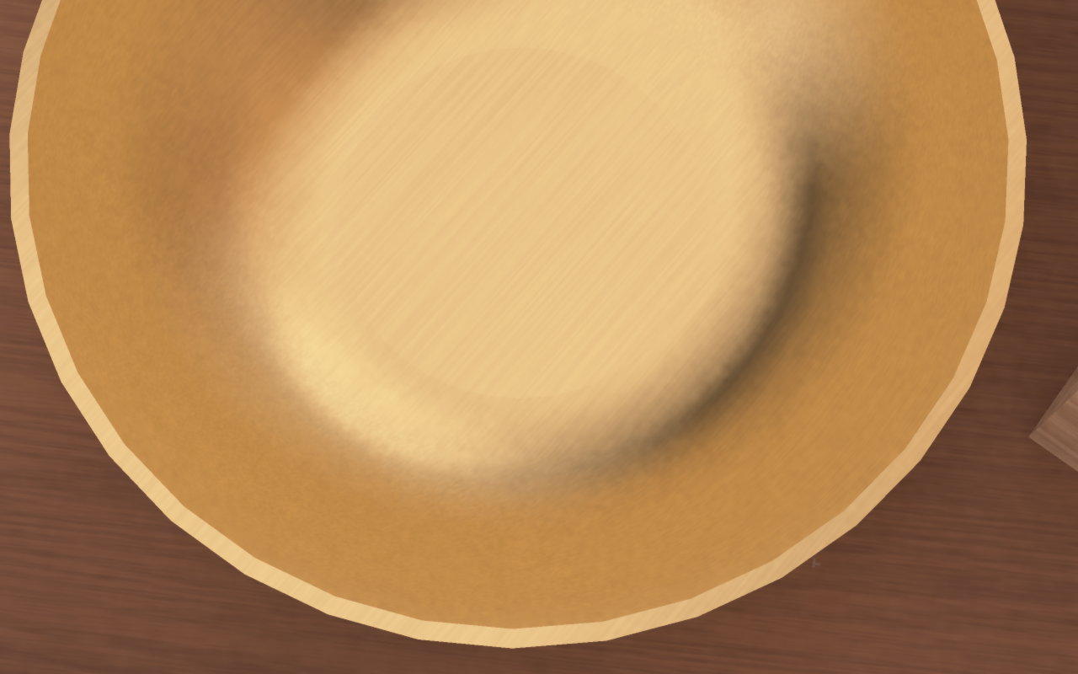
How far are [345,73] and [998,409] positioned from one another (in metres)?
0.137

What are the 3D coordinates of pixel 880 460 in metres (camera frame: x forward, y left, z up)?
(0.340, -0.055, -0.020)

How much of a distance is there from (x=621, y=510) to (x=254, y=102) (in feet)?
0.338

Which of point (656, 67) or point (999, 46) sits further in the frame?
point (656, 67)

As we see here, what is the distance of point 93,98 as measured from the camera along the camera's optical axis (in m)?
0.367

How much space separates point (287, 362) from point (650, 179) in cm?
7.6

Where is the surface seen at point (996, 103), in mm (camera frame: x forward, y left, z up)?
(352, -77, 39)

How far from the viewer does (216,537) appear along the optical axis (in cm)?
33.2

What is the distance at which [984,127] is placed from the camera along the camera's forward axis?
356 millimetres

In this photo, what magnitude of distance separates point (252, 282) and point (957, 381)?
13.0 centimetres

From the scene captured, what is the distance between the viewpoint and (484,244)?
1.281 ft

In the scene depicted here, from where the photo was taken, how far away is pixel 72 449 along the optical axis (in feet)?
1.263

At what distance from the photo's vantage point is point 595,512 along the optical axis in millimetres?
368

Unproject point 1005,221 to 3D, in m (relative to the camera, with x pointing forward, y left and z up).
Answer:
(0.345, -0.077, 0.019)

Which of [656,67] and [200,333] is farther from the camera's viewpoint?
[656,67]

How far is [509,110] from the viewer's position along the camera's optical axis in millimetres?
397

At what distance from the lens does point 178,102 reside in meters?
0.382

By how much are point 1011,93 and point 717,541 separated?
0.294 feet

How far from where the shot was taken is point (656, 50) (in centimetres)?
39.9

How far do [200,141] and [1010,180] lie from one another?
145mm
